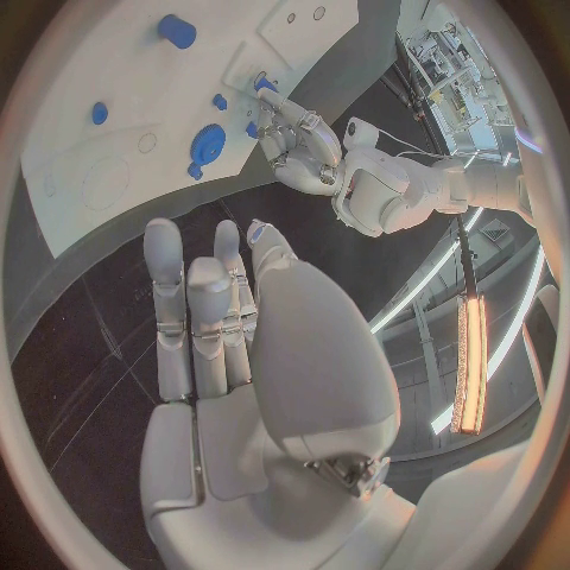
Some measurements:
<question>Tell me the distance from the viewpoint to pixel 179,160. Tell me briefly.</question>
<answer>19.0 centimeters.</answer>
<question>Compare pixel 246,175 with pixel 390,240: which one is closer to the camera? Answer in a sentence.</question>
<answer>The closer one is pixel 246,175.</answer>
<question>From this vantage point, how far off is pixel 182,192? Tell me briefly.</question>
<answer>Close to 25.5 centimeters.</answer>
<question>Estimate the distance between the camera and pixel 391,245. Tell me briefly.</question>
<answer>Roughly 96.7 centimeters.</answer>
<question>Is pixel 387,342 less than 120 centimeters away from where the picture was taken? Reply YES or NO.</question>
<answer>NO</answer>
